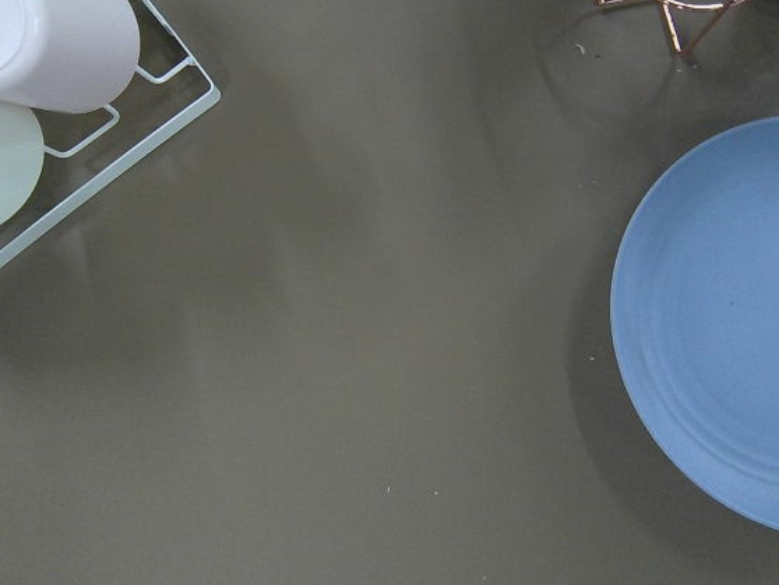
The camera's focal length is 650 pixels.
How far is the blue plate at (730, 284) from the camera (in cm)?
35.3
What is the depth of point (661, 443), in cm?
34.3
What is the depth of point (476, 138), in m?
0.396
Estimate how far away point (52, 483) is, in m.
0.376
